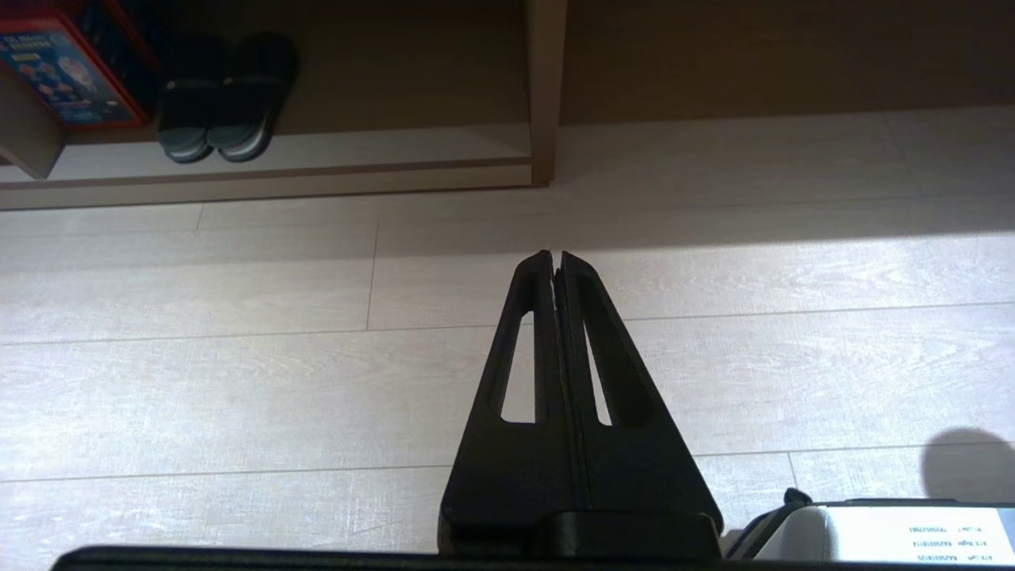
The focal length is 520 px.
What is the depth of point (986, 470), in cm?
65.5
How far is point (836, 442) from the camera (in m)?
0.68
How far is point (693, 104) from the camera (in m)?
0.95
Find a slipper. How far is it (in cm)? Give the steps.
Location: (266, 60)
Endpoints: (222, 86), (281, 107)
Size in pixels = √((281 - 222)² + (107 - 86)²) = 63 px
Actual size ≈ 10.2 cm
Distance = focal length · actual size / size in pixels = 520 · 10.2 / 63 = 84.2 cm
